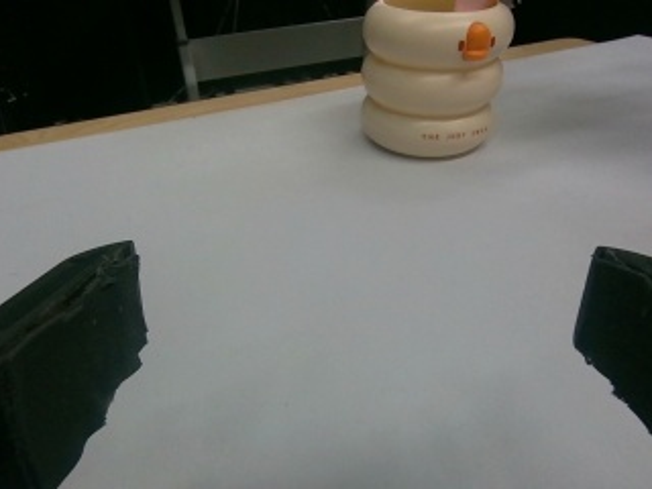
<question>What's the distance to the holder at 430,92 from the camera position? (Unit: cm)</question>
<answer>~29.9 centimetres</answer>
<question>Between point 316,361 and point 549,109, which is at greater depth?</question>
<answer>Point 549,109</answer>
<question>nearer the camera? point 231,272 or point 174,441</question>
<answer>Point 174,441</answer>
<question>Estimate how far from the lens point 33,388 is. (Unit: cm)</question>
<answer>~5.8 centimetres</answer>
